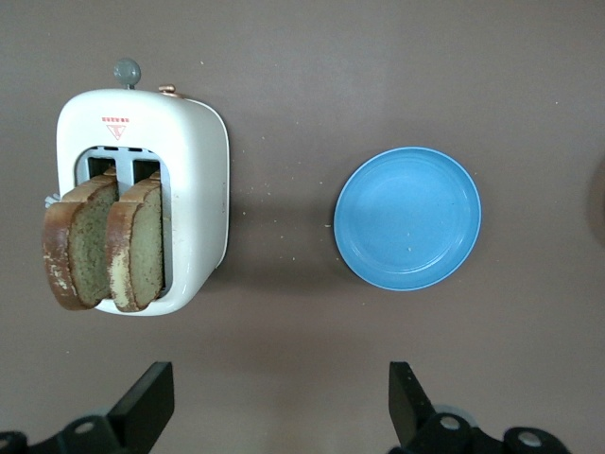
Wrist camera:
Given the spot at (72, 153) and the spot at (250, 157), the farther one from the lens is the spot at (250, 157).
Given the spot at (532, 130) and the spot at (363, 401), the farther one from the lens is the spot at (363, 401).
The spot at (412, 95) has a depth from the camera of 18.6 inches.
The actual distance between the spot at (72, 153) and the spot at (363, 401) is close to 20.9 inches.
